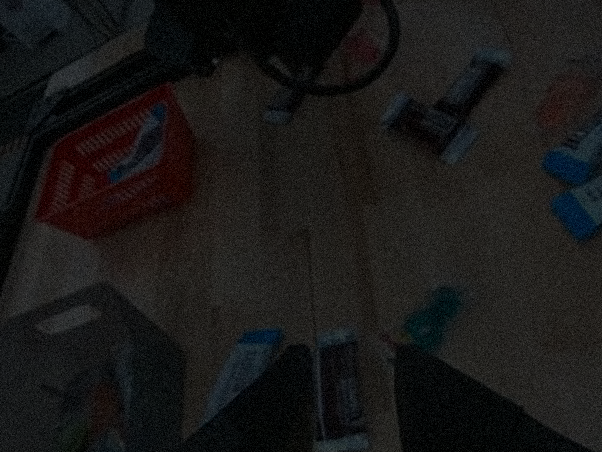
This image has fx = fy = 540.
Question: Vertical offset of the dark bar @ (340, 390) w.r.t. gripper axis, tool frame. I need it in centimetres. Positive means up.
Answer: -11.9

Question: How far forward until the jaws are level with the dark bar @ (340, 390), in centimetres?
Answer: 18.0

